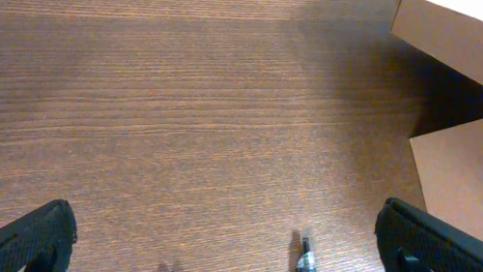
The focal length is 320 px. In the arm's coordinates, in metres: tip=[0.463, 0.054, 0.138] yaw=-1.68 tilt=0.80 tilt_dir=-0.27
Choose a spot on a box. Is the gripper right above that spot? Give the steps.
Box: at (473, 28)
Going straight down, the gripper lands at: (196, 214)
Offset right in the picture: about 0.183 m
Offset up in the picture: about 0.124 m
Picture right, in the arm's axes = (cos(yaw), sin(yaw)) = (cos(-1.68), sin(-1.68)) = (-0.109, -0.994)
Picture up, in the arm's axes = (-sin(yaw), cos(yaw)) = (0.994, -0.109)
Move = offset right * picture right + offset up * picture up = 0.183 * (-0.109, -0.994) + 0.124 * (0.994, -0.109) = (0.103, -0.195) m
Goal = tip + move = (0.463, 0.054) + (0.103, -0.195) = (0.566, -0.141) m
Length of the move = sqrt(0.103^2 + (-0.195)^2) = 0.221 m
Lined up (within 0.02 m)? 0.221 >= 0.02, so no
